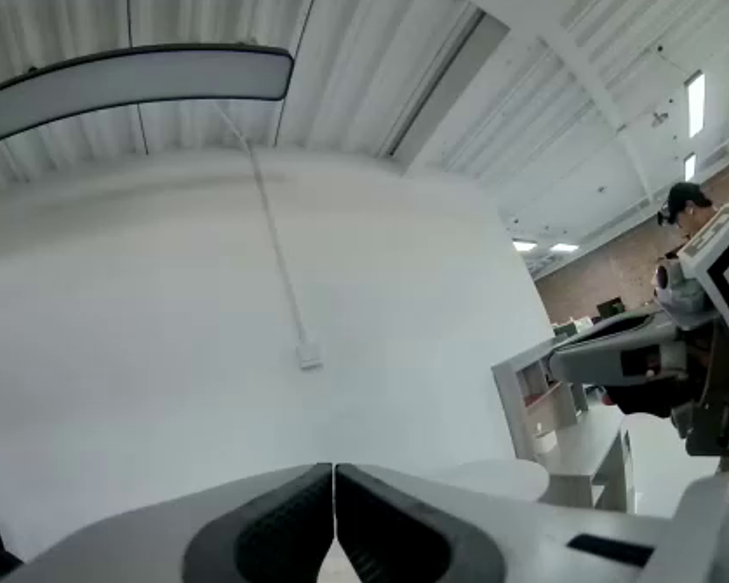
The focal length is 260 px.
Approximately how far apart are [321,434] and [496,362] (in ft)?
3.544

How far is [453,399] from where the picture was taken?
1.176 m

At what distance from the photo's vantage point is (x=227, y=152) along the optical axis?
1.259 meters

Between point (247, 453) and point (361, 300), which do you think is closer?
point (247, 453)

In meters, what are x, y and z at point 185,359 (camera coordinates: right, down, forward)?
(-0.626, 0.222, 0.770)

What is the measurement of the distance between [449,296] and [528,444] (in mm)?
916

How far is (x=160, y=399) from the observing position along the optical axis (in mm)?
676

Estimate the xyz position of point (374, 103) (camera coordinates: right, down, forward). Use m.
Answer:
(0.083, -1.099, 1.422)

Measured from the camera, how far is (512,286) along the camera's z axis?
1798mm

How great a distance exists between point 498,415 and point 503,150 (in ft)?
6.834

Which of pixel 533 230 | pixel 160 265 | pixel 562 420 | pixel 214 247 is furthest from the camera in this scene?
pixel 533 230

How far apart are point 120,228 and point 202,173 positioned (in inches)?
18.93

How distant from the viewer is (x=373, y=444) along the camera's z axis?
3.026 ft

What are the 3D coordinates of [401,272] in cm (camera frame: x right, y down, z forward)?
(18.7, -10.0, 136.4)

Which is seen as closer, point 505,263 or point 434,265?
point 434,265

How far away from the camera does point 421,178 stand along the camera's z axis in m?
1.863

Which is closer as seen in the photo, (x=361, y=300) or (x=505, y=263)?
(x=361, y=300)

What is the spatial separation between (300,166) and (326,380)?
1167 millimetres

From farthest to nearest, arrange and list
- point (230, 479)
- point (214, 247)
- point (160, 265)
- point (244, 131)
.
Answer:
point (244, 131) → point (214, 247) → point (160, 265) → point (230, 479)

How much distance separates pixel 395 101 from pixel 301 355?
1.534 meters

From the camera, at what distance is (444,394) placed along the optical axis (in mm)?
1166

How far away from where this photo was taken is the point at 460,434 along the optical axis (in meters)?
1.112

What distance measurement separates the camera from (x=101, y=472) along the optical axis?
0.472 m
